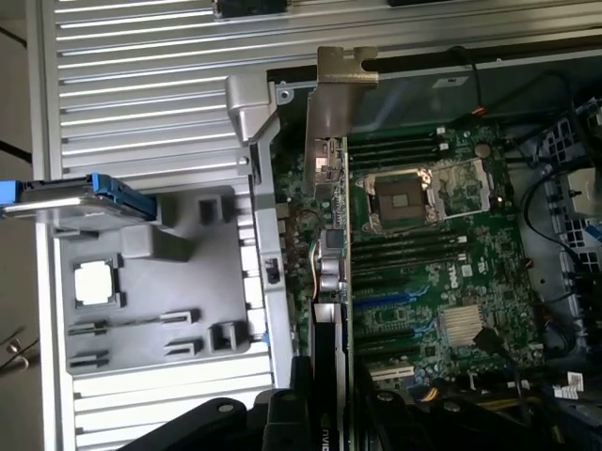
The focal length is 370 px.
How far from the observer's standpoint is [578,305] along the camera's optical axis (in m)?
0.402

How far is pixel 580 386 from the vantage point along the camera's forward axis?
1.229 ft

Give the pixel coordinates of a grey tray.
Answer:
(180, 283)

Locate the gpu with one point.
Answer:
(331, 236)

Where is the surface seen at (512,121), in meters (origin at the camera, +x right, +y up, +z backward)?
(0.275, 0.140, -0.476)

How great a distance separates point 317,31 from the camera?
49.9cm

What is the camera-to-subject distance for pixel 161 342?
443mm

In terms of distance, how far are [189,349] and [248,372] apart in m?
0.077

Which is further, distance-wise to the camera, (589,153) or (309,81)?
(589,153)

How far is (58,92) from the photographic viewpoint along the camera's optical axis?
487 mm

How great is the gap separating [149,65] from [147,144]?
4.30 inches

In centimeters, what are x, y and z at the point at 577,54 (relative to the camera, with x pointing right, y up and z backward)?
(24.0, 15.2, -31.8)

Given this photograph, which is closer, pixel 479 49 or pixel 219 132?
pixel 479 49

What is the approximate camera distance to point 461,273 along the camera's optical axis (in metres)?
0.444

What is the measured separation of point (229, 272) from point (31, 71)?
37.8 cm

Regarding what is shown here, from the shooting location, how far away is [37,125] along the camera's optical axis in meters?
0.477

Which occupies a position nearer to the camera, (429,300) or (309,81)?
(309,81)

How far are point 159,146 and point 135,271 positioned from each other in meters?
0.164

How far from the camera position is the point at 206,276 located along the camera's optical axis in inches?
17.81

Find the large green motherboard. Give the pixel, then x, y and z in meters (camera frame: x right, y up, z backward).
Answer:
(433, 264), at (0.160, -0.042, -0.444)
